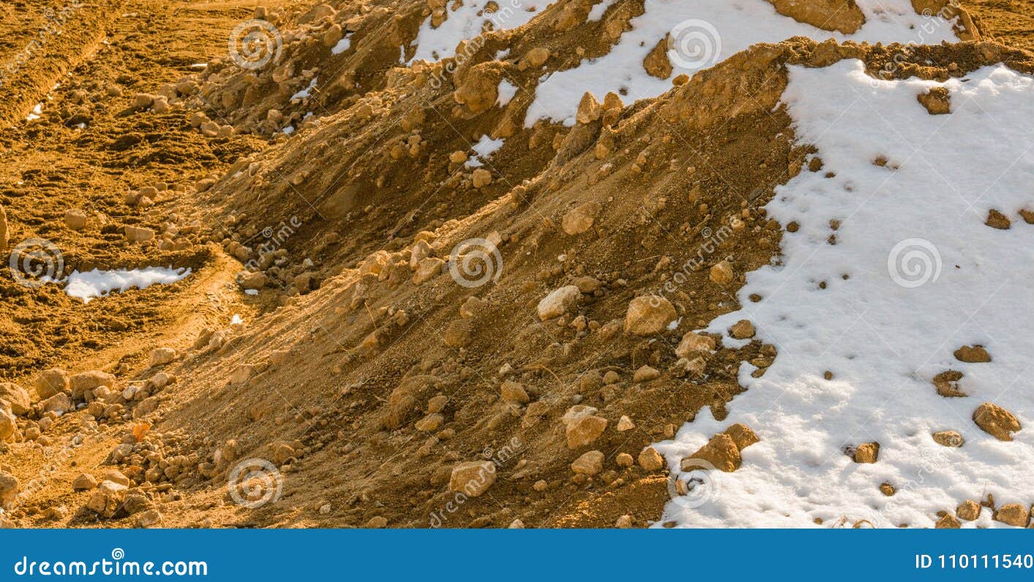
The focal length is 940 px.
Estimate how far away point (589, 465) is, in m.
4.156
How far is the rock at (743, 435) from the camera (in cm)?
421.1
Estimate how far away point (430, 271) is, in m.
6.031
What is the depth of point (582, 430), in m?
4.301
